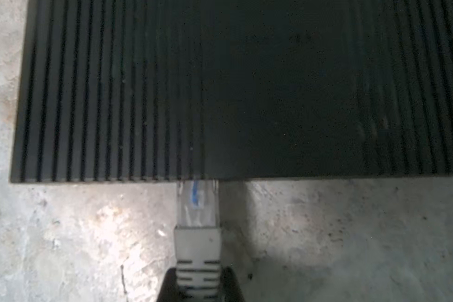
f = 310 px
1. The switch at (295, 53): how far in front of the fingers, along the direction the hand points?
~0.024 meters
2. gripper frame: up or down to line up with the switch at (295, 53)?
Up
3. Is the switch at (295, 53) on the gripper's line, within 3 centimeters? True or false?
False
